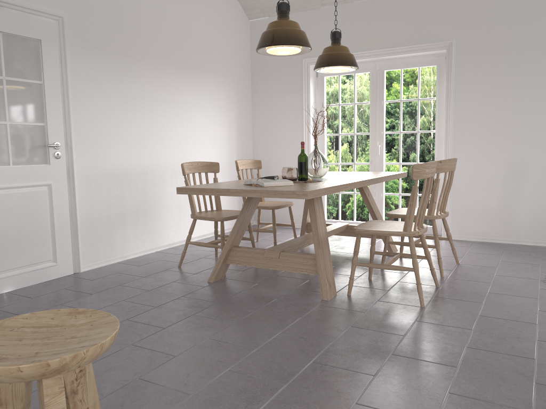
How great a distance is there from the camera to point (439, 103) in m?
5.19

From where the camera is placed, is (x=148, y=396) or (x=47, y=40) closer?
(x=148, y=396)

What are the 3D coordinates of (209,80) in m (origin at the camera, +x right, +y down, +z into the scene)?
(-0.72, -1.42, 5.38)

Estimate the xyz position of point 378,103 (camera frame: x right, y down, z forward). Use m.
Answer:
(1.24, -1.19, 5.52)

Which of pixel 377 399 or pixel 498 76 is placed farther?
pixel 498 76

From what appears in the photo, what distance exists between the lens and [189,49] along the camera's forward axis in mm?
5051

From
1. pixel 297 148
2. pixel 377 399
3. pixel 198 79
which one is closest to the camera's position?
pixel 377 399

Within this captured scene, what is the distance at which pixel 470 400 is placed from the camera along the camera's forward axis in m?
1.86

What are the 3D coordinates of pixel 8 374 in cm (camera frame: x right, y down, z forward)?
(-65, 42, 116)

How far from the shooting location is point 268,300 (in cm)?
313

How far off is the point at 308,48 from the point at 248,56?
283cm

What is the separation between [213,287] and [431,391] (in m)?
1.88

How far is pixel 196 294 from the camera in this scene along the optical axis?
3.29 metres

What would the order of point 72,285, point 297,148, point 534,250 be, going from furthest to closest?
point 297,148 > point 534,250 > point 72,285

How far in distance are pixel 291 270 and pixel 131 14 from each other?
2.82 m

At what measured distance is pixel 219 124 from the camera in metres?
5.57

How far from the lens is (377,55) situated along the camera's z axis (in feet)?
17.4

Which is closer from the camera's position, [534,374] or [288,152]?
[534,374]

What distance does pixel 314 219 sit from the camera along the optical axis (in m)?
3.31

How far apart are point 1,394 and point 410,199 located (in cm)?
238

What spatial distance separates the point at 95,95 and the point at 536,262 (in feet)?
13.2

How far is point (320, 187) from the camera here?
9.83 feet

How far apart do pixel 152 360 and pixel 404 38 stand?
4.31 meters
